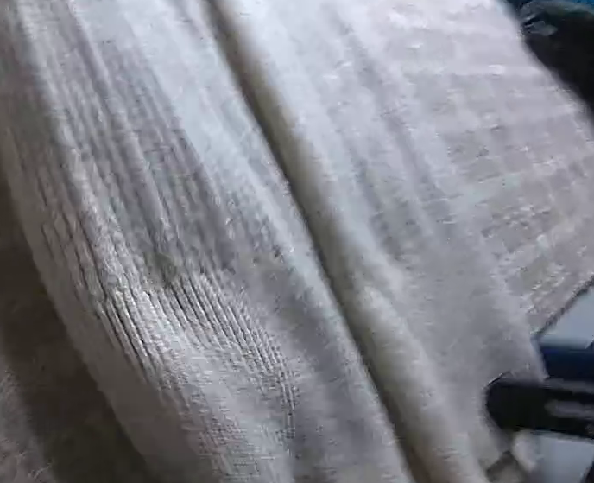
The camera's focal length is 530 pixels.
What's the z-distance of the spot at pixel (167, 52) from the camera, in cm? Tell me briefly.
From the viewpoint of this photo, the spot at pixel (167, 52) is 15.4 cm away.
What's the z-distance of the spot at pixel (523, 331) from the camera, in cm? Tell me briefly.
From the viewpoint of this photo, the spot at pixel (523, 331) is 20.3 cm away.
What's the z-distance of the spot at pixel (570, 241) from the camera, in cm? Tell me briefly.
From the viewpoint of this photo, the spot at pixel (570, 241) is 28.0 cm away.
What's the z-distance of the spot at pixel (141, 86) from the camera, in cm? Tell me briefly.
From the viewpoint of this photo, the spot at pixel (141, 86) is 13.6 cm away.
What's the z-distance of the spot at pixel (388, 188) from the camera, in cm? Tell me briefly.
From the viewpoint of this photo, the spot at pixel (388, 188) is 19.9 cm away.
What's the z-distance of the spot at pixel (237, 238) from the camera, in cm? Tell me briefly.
From the viewpoint of this photo, the spot at pixel (237, 238) is 13.4 cm away.
